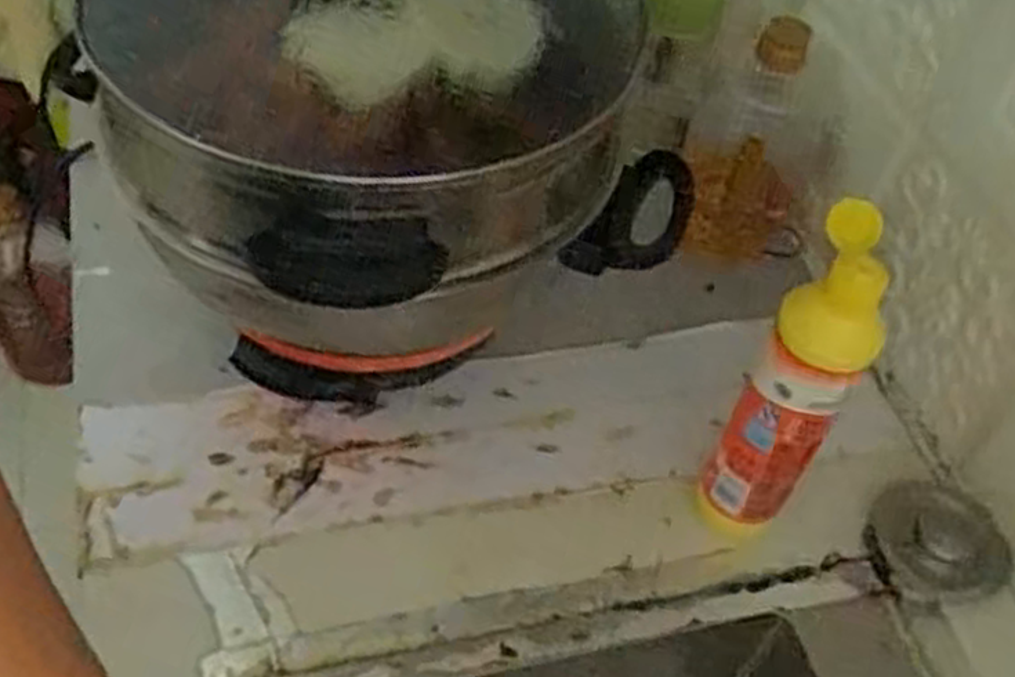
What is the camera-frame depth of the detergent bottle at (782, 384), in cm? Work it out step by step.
Edge pixels: (881, 215), (725, 528)
Actual size across the view ≈ 20.1 cm
Apparent size = √((881 - 725)² + (528 - 215)²) = 350 px
Focal length ≈ 1020 px
Distance = focal length · actual size / apparent size = 1020 · 20.1 / 350 = 58.6 cm
